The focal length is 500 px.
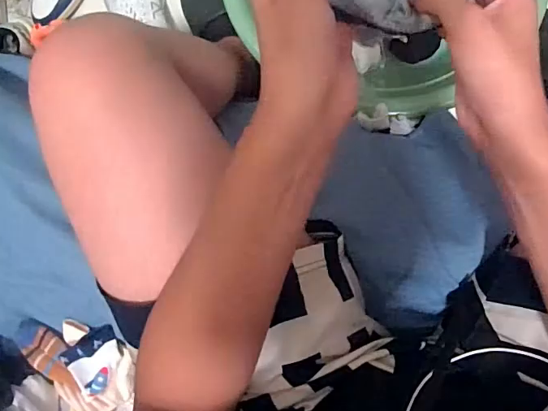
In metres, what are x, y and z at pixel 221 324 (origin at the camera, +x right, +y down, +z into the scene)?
(-0.035, 0.077, 0.318)

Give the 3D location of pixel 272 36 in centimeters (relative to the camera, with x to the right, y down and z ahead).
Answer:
(-0.2, -9.5, 27.3)

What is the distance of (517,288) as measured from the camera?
391 mm

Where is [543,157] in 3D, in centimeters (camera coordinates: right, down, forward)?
(15.4, -2.5, 25.6)

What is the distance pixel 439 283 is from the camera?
0.460 metres

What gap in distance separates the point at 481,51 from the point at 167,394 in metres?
0.300

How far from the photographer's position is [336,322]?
1.357 ft

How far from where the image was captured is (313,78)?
0.268 meters

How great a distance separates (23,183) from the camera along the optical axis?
0.476m

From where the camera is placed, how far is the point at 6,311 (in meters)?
0.566

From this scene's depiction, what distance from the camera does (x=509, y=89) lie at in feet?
0.826

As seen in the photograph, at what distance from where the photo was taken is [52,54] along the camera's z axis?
13.12 inches

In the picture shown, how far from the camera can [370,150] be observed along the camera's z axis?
563 mm
